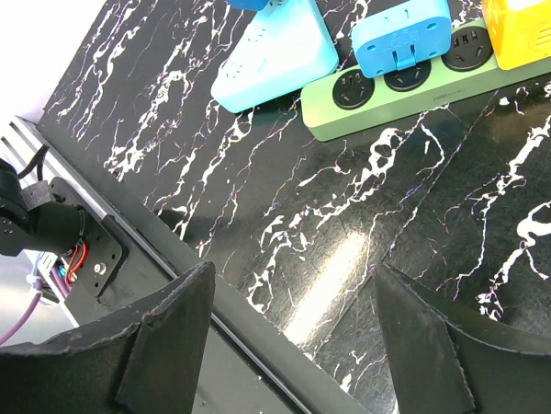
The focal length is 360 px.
**Suppose the yellow cube @ (x=531, y=31) and the blue block @ (x=409, y=34) trade spots. Would the yellow cube @ (x=531, y=31) then be the one farther right in the image?**
no

**If this photo were cropped to just its right half, would most of the blue block @ (x=409, y=34) survive the crop?**
yes

